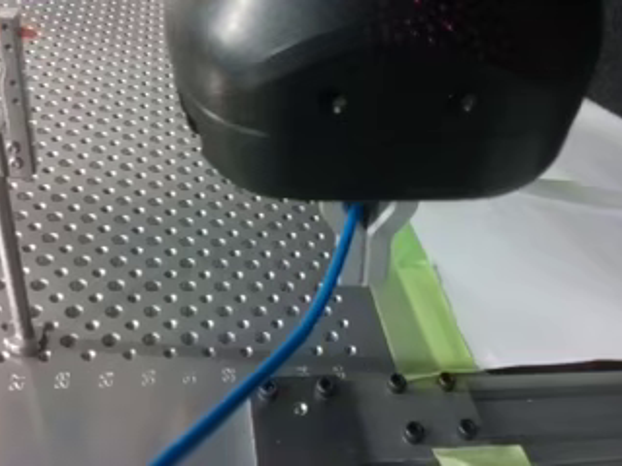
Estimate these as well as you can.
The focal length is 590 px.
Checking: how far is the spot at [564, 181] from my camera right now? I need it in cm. 54.3 centimetres
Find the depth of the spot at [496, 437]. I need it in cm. 31.9 centimetres
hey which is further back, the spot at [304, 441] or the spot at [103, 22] the spot at [103, 22]
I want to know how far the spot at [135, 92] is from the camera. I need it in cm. 51.3 centimetres
